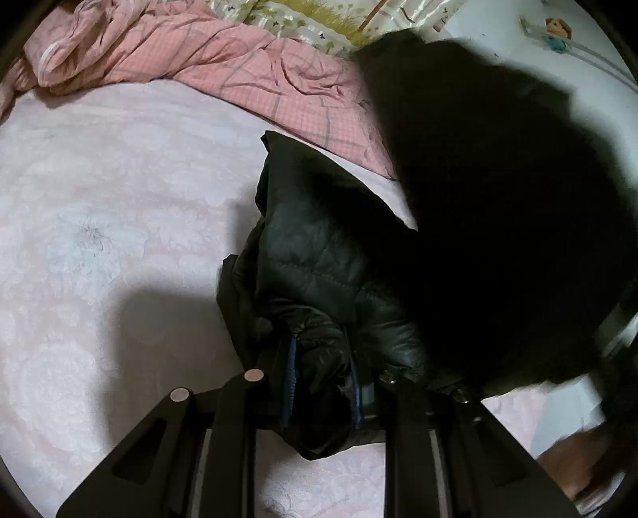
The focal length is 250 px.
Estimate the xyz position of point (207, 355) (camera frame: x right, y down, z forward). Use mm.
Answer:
(-68, 58, 130)

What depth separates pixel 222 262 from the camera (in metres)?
0.181

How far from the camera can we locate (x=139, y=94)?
0.832 ft

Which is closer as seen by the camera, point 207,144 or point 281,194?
point 281,194

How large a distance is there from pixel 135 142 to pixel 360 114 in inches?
21.58

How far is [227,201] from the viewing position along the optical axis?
228 millimetres

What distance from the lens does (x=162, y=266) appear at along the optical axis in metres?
0.148

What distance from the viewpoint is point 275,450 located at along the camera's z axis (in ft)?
0.362

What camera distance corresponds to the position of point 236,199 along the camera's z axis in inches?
9.37

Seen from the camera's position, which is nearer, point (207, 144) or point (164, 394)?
point (164, 394)

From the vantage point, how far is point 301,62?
0.497m

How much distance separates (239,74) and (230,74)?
20 mm

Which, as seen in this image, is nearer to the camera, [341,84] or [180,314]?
[180,314]

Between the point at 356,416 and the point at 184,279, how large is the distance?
143 millimetres

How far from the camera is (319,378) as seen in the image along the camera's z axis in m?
0.093

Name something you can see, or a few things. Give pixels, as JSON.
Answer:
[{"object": "pale pink bedsheet", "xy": [99, 239]}, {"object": "rumpled pink checked quilt", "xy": [191, 55]}]

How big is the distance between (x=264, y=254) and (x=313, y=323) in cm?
3.8

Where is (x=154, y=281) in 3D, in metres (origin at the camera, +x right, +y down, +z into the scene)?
(-0.110, 0.014, 0.137)
